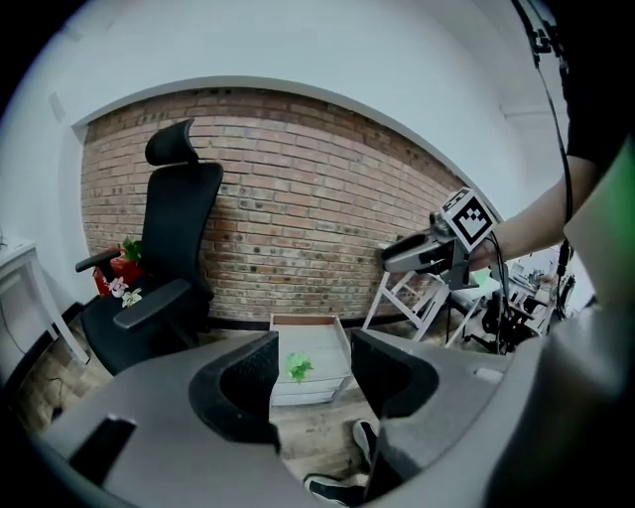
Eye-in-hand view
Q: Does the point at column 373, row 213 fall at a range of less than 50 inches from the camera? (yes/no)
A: yes
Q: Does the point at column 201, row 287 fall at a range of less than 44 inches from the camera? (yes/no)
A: yes
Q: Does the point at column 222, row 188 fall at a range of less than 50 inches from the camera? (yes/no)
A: yes
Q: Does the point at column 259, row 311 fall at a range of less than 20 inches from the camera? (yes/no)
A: no
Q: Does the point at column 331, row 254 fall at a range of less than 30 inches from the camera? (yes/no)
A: no
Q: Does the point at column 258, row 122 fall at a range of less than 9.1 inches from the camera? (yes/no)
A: no
